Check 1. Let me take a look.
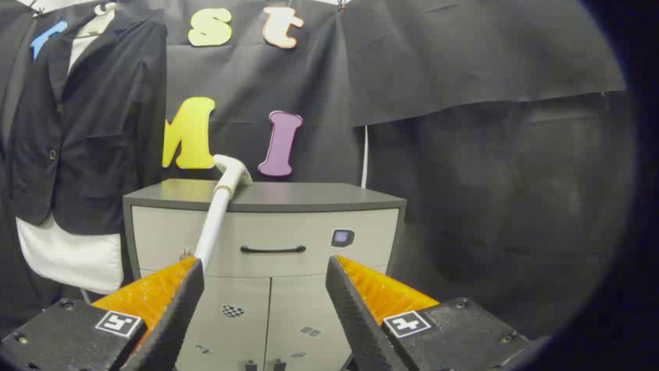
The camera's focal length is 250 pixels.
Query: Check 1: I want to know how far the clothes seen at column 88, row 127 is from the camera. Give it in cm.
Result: About 33.2 cm.
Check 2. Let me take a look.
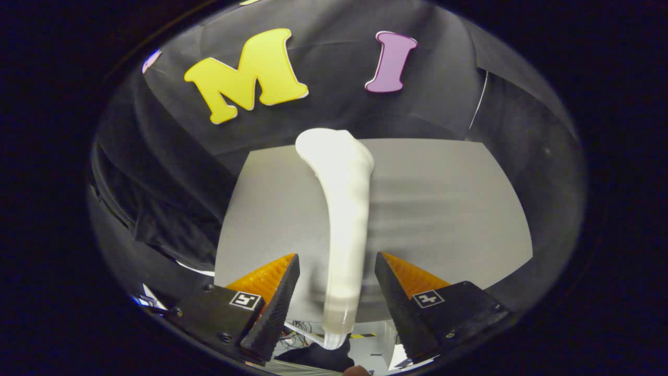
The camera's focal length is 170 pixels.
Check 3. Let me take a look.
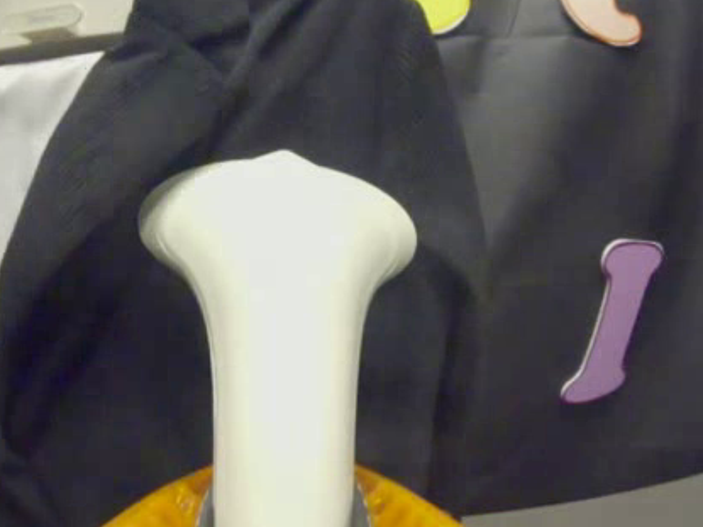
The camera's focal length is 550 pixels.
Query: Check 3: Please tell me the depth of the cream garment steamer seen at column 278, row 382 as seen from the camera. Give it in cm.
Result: About 12.4 cm.
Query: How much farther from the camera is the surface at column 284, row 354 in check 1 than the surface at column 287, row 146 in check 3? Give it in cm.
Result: 25.8 cm.
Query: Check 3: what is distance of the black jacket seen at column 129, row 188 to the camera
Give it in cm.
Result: About 19.9 cm.
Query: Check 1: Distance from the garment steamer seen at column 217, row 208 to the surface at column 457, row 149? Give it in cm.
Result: About 68.0 cm.
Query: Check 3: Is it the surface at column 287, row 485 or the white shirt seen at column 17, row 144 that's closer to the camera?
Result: The surface at column 287, row 485.
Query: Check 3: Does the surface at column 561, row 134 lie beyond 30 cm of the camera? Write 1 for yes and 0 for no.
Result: 1
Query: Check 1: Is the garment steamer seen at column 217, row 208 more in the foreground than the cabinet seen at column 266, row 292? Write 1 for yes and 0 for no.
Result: 1
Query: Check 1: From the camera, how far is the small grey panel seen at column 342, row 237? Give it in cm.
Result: About 47.2 cm.
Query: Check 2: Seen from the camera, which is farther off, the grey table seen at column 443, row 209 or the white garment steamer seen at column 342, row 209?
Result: The grey table.
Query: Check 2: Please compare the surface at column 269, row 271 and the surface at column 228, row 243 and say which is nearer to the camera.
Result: The surface at column 269, row 271.
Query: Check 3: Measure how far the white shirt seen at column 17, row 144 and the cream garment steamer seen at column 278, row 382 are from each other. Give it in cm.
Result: About 19.2 cm.
